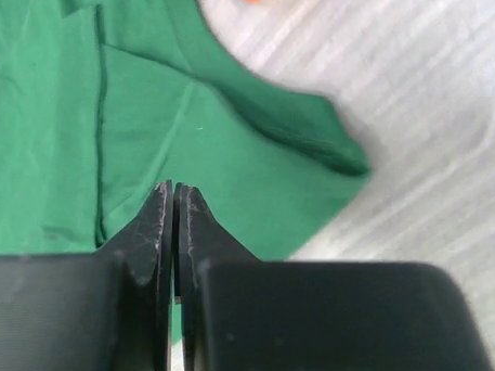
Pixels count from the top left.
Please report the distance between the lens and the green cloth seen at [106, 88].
31 centimeters

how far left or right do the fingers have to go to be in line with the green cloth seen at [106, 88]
6 centimeters to the left

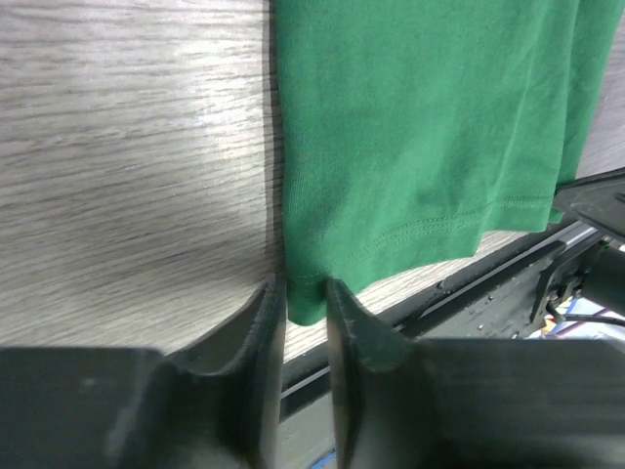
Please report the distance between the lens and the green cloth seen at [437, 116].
16 centimeters

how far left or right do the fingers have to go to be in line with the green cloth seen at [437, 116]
5 centimeters to the right

